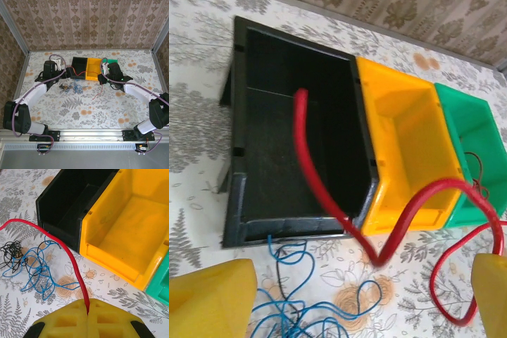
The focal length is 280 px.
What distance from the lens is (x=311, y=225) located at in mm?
235

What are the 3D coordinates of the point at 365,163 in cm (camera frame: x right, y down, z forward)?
(2.4, -0.5, 24.3)

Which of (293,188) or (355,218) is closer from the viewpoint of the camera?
(355,218)

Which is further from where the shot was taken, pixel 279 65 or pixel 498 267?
pixel 279 65

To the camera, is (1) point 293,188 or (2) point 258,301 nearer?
(2) point 258,301

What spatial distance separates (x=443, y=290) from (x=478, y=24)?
54.3cm

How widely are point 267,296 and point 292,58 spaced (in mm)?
218

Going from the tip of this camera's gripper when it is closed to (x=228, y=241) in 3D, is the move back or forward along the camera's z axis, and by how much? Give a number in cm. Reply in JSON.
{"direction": "forward", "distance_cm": 11.1}

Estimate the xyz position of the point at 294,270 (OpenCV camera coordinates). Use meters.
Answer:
(-0.039, 0.093, 0.253)

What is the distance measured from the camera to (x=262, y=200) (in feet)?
0.85

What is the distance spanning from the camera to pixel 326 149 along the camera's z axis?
1.020 feet

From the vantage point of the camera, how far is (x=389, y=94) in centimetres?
33.9

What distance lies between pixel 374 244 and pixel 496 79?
1.924ft

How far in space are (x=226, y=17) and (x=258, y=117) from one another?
5.22 inches

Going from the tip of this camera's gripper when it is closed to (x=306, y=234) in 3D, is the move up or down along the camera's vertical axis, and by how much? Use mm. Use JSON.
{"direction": "down", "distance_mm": 22}

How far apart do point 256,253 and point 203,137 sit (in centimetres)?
11.6

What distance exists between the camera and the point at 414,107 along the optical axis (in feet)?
1.17

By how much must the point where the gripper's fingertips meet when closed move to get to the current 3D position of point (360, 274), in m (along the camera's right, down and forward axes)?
(0.015, 0.074, 0.189)

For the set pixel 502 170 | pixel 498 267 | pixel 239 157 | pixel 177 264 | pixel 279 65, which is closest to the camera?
pixel 498 267

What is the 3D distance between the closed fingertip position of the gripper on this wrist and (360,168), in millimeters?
161

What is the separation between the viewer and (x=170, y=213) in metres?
0.22

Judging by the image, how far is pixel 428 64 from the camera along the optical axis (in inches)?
20.23

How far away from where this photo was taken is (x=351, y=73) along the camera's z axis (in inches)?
10.82

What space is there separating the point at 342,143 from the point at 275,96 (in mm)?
98

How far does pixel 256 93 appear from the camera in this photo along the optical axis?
30.0 cm

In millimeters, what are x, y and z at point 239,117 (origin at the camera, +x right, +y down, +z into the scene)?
(-69, -36, 197)

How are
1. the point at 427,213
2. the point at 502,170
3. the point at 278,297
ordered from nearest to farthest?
the point at 278,297, the point at 427,213, the point at 502,170
